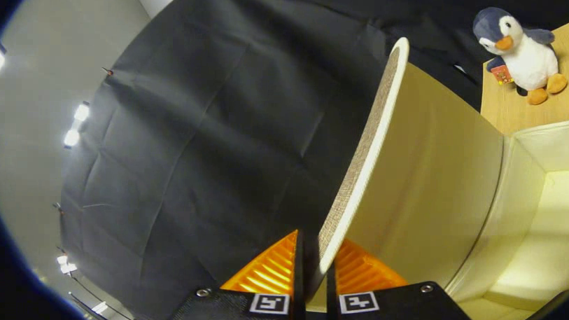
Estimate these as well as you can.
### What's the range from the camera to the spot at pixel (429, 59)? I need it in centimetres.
64.8

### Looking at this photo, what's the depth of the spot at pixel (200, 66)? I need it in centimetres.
80.8

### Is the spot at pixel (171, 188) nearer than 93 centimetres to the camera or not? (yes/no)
Yes

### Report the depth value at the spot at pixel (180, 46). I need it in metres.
0.830

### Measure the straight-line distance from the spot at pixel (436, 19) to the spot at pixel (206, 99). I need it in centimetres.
87.8

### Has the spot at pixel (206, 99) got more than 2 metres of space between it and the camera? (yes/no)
No

